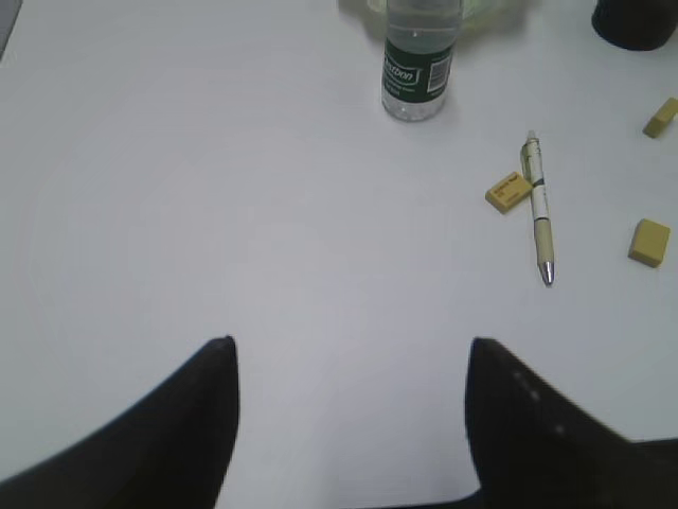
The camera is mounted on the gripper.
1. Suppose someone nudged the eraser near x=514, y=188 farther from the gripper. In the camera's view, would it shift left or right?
Right
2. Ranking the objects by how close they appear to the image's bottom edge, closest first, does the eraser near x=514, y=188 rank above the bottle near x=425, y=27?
Yes
